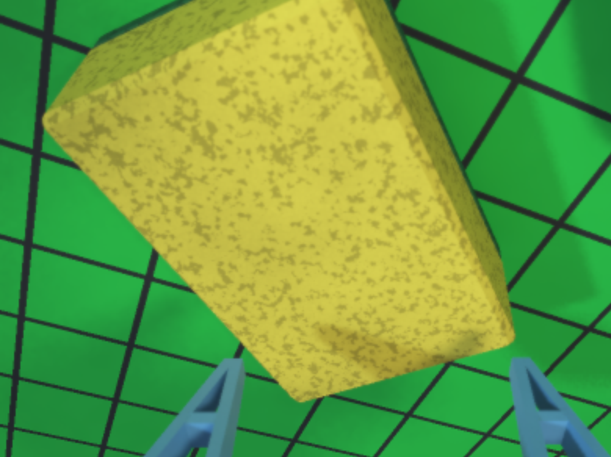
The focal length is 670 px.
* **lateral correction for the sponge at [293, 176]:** 1.7 cm to the left.
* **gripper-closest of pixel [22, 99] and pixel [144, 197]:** Pixel [144, 197].
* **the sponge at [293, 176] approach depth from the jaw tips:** 1.8 cm.
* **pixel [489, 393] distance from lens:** 25.7 cm.
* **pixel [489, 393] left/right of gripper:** Right.
